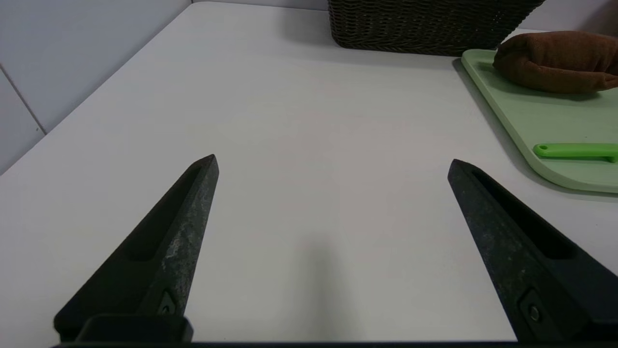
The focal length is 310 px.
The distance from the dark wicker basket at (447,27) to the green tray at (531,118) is 16.1 cm.
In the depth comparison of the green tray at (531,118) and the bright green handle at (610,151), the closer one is the bright green handle.
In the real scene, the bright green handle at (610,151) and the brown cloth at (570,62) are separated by 12.1 cm, point to point.
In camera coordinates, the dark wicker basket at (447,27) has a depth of 40.2 cm.
